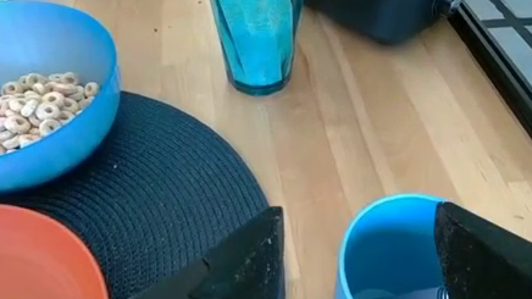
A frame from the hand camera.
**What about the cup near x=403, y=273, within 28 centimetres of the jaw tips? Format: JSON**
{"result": true}

